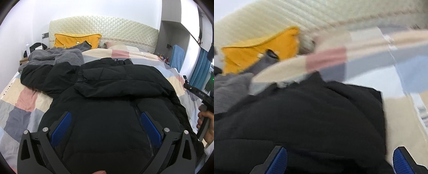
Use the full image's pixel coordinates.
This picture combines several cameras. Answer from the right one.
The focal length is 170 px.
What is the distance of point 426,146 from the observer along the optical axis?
0.239 meters

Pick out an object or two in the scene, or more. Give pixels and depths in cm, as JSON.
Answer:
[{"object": "jacket", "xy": [298, 129], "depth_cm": 23.0}]

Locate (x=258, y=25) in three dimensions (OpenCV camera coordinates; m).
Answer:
(-0.469, -0.460, 1.148)

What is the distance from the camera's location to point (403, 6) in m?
0.964

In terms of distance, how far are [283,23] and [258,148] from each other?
106.3 centimetres

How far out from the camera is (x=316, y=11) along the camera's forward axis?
42.26 inches

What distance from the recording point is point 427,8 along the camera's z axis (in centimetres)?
94.1

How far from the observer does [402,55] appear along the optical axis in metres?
0.578

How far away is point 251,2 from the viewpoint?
1.153m

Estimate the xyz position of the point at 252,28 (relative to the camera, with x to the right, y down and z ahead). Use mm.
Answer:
(-519, -443, 1159)

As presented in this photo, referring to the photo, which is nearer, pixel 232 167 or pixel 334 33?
pixel 232 167

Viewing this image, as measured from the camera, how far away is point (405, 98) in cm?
39.0

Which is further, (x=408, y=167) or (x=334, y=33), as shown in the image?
(x=334, y=33)

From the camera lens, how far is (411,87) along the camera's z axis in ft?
1.375

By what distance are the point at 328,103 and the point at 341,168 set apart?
0.105m

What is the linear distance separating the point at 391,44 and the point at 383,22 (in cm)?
42.3

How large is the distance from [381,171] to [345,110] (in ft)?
0.345

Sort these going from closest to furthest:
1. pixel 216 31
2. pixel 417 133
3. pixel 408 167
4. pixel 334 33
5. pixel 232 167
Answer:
pixel 408 167 < pixel 232 167 < pixel 417 133 < pixel 334 33 < pixel 216 31
